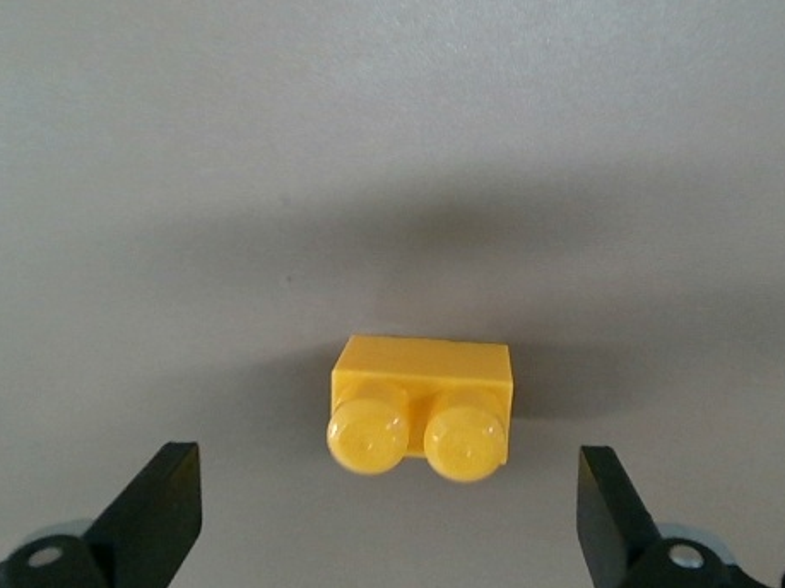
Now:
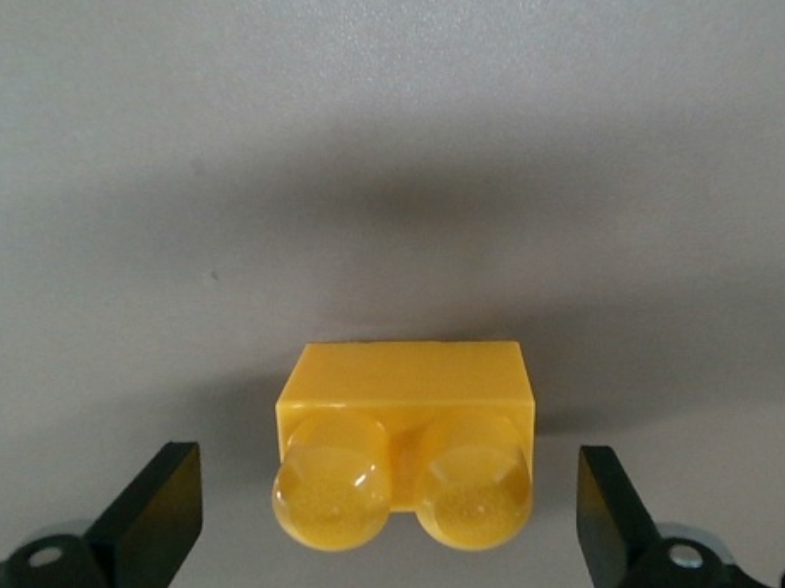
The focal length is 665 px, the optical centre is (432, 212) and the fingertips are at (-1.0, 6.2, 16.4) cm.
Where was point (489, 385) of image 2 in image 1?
[483, 371]
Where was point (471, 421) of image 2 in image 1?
[468, 393]
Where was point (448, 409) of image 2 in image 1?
[453, 384]
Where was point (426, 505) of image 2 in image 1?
[432, 446]
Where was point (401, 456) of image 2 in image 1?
[417, 414]
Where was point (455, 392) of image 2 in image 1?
[459, 373]
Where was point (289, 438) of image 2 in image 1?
[339, 396]
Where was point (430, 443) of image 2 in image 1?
[438, 404]
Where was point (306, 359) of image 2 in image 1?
[352, 345]
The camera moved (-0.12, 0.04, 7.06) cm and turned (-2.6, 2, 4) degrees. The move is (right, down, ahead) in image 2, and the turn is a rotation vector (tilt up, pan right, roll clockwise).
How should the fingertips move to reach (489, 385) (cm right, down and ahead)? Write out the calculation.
In image 1: (483, 371)
Lens distortion: small
Corrected for the turn = (483, 371) rotated by (2.6, -2, -4) degrees = (469, 336)
Disparity in y = 336 - 385 = -49 px
Pixels from centre = 336 - 212 = 124 px
Depth = (focal length * move down - pixels from centre * move ahead) / disparity = (665 * 0.04 - 124 * 7.06) / (-49) = (26.6 - 875.44) / (-49) = -848.84 / (-49) = 17.3 cm
Right of the camera = (x - centre x) * depth / focal length = (489 - 432) * 17.3 / 665 = 1.5 cm
Down from the camera = (y - centre y) * depth / focal length = (385 - 212) * 17.3 / 665 = 4.5 cm
From the fingertips = (right, down, depth) - fingertips = (1.5, 4.5, 17.3) - (-1.0, 6.2, 16.4) = (2.5, -1.7, 0.9) cm
Between the fingers? maybe
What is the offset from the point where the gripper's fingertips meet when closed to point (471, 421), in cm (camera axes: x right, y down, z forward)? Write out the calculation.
In image 1: (468, 393)
Lens distortion: small
Corrected for the turn = (468, 393) rotated by (2.6, -2, -4) degrees = (456, 359)
Disparity in y = 359 - 421 = -62 px
Pixels from centre = 359 - 212 = 147 px
Depth = (focal length * move down - pixels from centre * move ahead) / disparity = (665 * 0.04 - 147 * 7.06) / (-62) = (26.6 - 1037.82) / (-62) = -1011.22 / (-62) = 16.3 cm
Right of the camera = (x - centre x) * depth / focal length = (471 - 432) * 16.3 / 665 = 1.0 cm
Down from the camera = (y - centre y) * depth / focal length = (421 - 212) * 16.3 / 665 = 5.1 cm
From the fingertips = (right, down, depth) - fingertips = (1.0, 5.1, 16.3) - (-1.0, 6.2, 16.4) = (2.0, -1.1, -0.1) cm
Between the fingers? maybe
